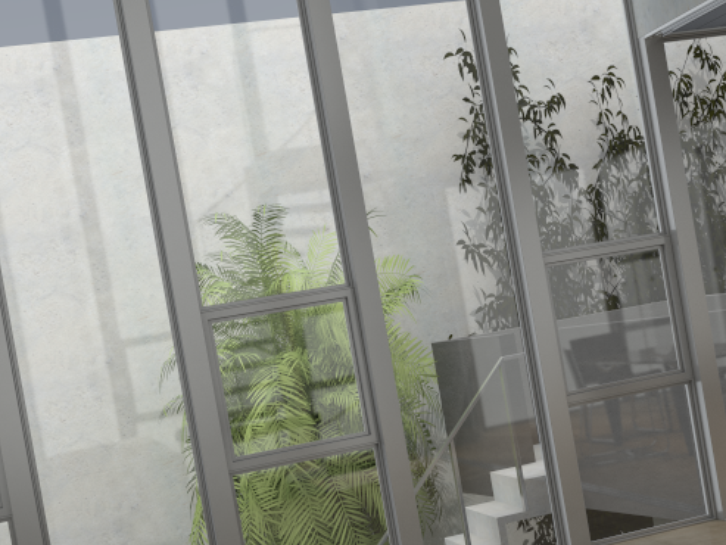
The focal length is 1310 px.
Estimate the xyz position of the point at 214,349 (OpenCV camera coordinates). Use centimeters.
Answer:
(-74, 39, 656)

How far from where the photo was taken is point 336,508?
6655 millimetres

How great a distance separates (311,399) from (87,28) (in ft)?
7.01

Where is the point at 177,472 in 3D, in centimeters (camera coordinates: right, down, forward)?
(-92, 99, 648)

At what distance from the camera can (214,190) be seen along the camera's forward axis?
663 cm

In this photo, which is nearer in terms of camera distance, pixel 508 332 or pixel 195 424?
pixel 195 424

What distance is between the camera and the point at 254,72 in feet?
22.1

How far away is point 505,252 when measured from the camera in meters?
6.98

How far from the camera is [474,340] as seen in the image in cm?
690

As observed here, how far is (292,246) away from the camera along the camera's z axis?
670 cm

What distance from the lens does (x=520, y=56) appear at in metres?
7.08

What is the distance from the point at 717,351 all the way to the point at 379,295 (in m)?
2.02

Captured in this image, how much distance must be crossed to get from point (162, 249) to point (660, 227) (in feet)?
8.95

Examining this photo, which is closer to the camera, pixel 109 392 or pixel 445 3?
pixel 109 392

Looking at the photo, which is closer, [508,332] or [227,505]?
[227,505]

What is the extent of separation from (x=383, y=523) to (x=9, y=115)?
8.99 ft

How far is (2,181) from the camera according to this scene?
639cm

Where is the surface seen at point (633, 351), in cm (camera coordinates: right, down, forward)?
(149, 43, 711)

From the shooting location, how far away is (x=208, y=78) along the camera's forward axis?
667 centimetres

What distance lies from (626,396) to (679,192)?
3.81 ft

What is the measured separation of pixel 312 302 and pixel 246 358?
444mm
